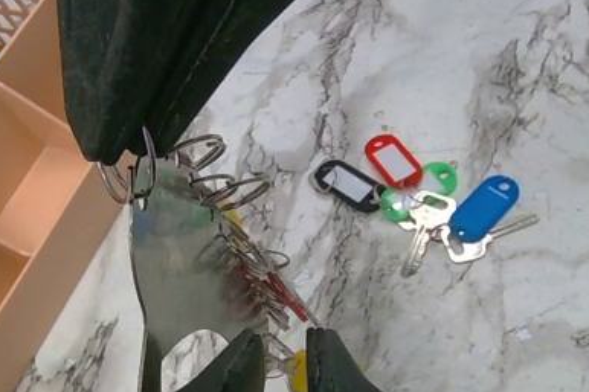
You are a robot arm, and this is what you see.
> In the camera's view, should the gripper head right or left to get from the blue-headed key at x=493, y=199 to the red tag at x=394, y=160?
left
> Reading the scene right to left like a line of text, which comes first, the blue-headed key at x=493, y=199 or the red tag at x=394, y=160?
the blue-headed key
